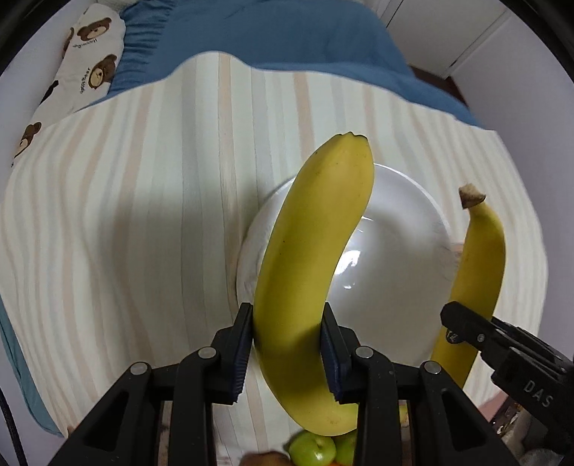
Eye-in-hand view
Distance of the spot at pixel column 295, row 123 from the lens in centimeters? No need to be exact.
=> about 21 cm
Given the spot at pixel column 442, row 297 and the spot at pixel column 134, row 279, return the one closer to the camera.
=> the spot at pixel column 134, row 279
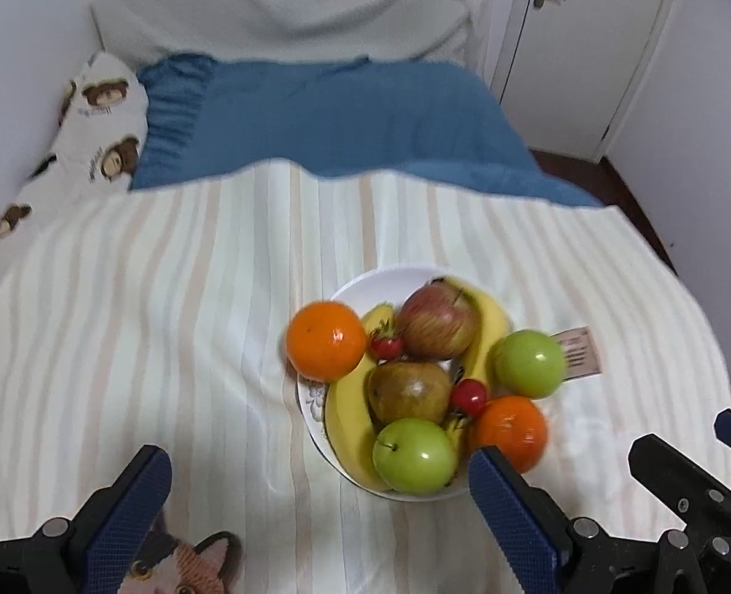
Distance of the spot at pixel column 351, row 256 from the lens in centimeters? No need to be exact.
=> about 37 cm
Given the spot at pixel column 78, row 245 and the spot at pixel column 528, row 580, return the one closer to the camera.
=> the spot at pixel column 528, row 580
